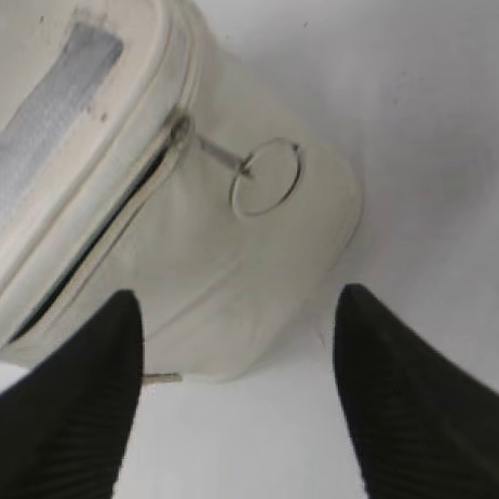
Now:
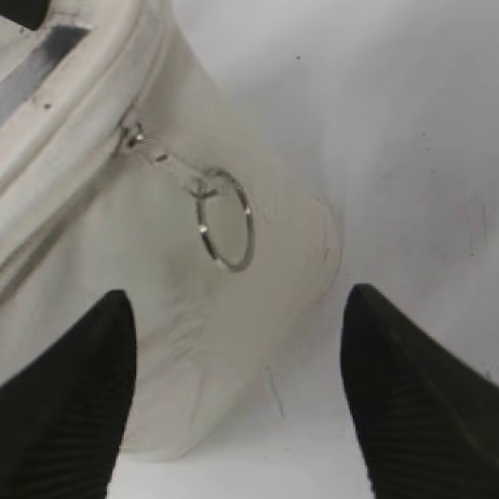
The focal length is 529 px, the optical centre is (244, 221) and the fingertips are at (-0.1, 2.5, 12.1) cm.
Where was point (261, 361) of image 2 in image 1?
[300, 298]
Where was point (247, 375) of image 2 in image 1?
[290, 312]
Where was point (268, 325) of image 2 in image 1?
[306, 271]
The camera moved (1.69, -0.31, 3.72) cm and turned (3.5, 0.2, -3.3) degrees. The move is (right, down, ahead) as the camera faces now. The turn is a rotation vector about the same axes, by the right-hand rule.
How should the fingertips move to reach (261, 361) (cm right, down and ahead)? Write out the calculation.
Same point in image 1: (300, 298)
Lens distortion: small
Without the rotation = (300, 298) rotated by (-3.5, -0.2, 3.3) degrees = (293, 334)
Shift in x = 293 − 261 = 32 px
Pixels from centre = 293 − 244 = 49 px
Depth = (focal length × move right − pixels from centre × move ahead) ÷ shift = (529 × 1.69 − 49 × 3.72) ÷ 32 = (894.01 − 182.28) ÷ 32 = 711.73 ÷ 32 = 22.2 cm
Right of the camera = (x − centre x) × depth ÷ focal length = (261 − 244) × 22.2 ÷ 529 = 0.7 cm
Down from the camera = (y − centre y) × depth ÷ focal length = (361 − 221) × 22.2 ÷ 529 = 5.9 cm
From the fingertips = (right, down, depth) − fingertips = (0.7, 5.9, 22.2) − (-0.1, 2.5, 12.1) = (0.8, 3.4, 10.1) cm
Would closing now pinch that exact spot? no
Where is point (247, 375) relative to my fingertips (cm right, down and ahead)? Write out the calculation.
Same point in image 1: (290, 312)
Lens distortion: small
Without the rotation = (290, 312) rotated by (-3.5, -0.2, 3.3) degrees = (282, 348)
Shift in x = 282 − 247 = 35 px
Pixels from centre = 282 − 244 = 38 px
Depth = (focal length × move right − pixels from centre × move ahead) ÷ shift = (529 × 1.69 − 38 × 3.72) ÷ 35 = (894.01 − 141.36) ÷ 35 = 752.65 ÷ 35 = 21.5 cm
Right of the camera = (x − centre x) × depth ÷ focal length = (247 − 244) × 21.5 ÷ 529 = 0.1 cm
Down from the camera = (y − centre y) × depth ÷ focal length = (375 − 221) × 21.5 ÷ 529 = 6.3 cm
From the fingertips = (right, down, depth) − fingertips = (0.1, 6.3, 21.5) − (-0.1, 2.5, 12.1) = (0.2, 3.8, 9.4) cm
Would closing now pinch that exact spot? no
